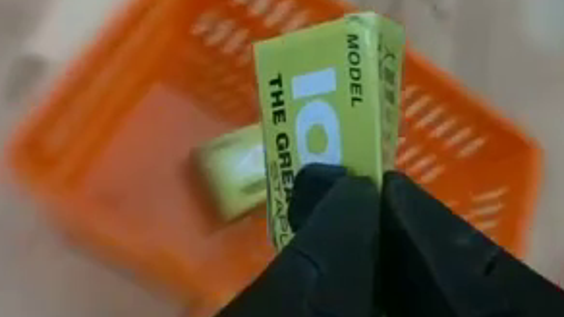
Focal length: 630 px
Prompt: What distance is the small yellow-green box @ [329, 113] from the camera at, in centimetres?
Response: 10.8 centimetres

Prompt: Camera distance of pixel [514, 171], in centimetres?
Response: 23.6 centimetres

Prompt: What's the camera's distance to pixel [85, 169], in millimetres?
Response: 241 millimetres

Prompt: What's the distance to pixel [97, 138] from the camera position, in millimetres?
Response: 241 millimetres

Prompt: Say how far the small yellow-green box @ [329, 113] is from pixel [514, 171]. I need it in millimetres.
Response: 152 millimetres

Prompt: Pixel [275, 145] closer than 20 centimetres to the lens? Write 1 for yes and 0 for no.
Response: 1

